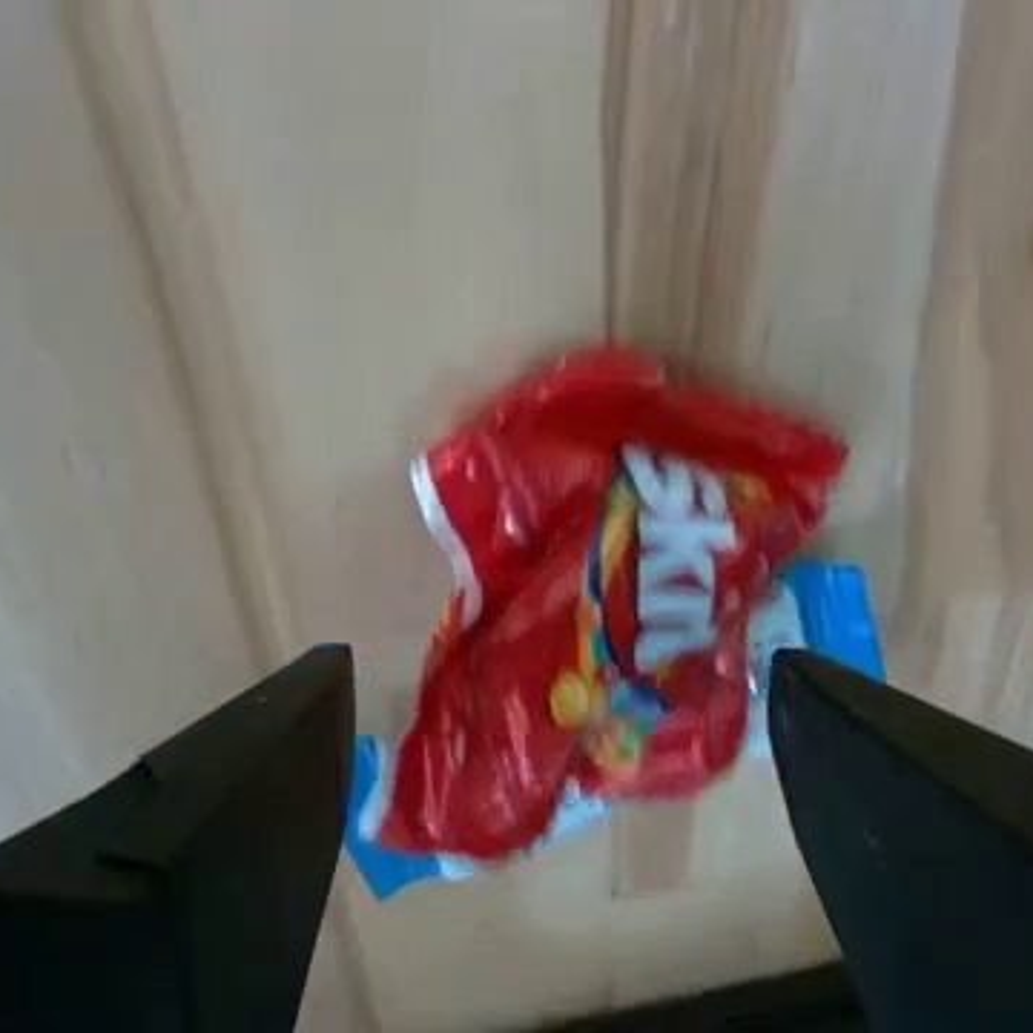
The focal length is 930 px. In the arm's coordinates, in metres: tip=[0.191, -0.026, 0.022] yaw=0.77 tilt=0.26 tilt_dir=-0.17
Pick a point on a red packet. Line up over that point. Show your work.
Red packet: at (609, 609)
Where the gripper would land: (555, 650)
Error right in the picture ≈ 0.007 m
Error up in the picture ≈ 0.004 m
Picture right, in the arm's axes = (cos(yaw), sin(yaw)) = (cos(0.77), sin(0.77)) = (0.718, 0.696)
Picture up, in the arm's axes = (-sin(yaw), cos(yaw)) = (-0.696, 0.718)
Move = error right × picture right + error up × picture up = 0.007 × (0.718, 0.696) + 0.004 × (-0.696, 0.718) = (0.002, 0.008) m
Goal = tip + move = (0.191, -0.026) + (0.002, 0.008) = (0.193, -0.018) m
Length of the move = √(0.002² + 0.008²) = 0.008 m
Lined up already (within 0.02 m)? 0.008 < 0.02, so yes
